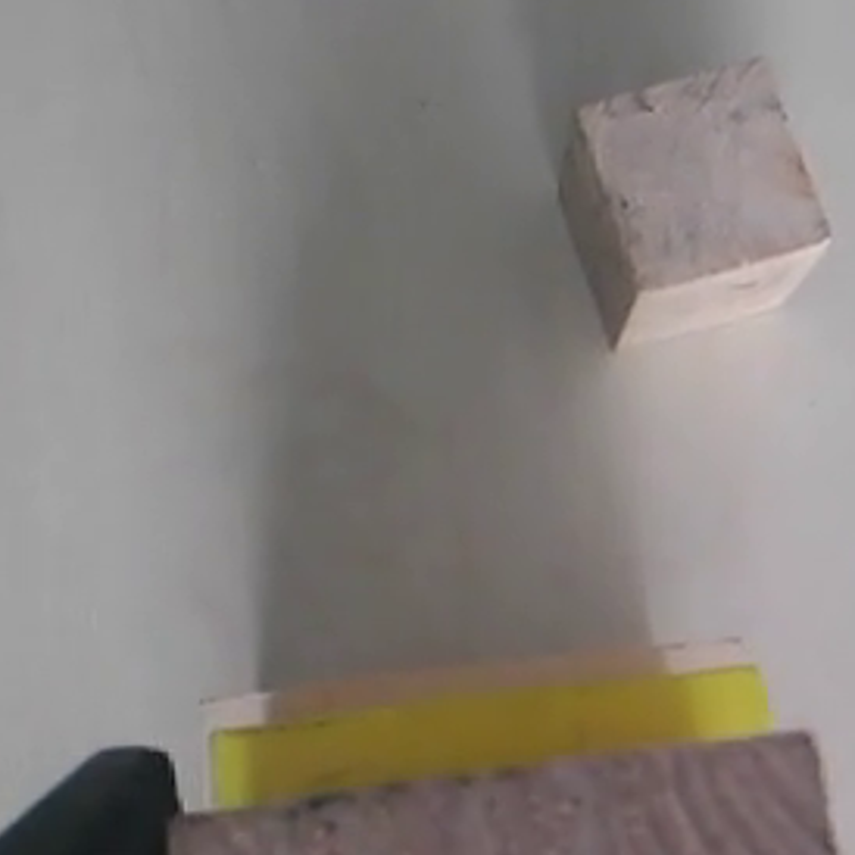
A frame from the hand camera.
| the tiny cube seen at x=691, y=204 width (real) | 4.9 cm |
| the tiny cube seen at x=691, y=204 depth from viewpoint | 28.8 cm |
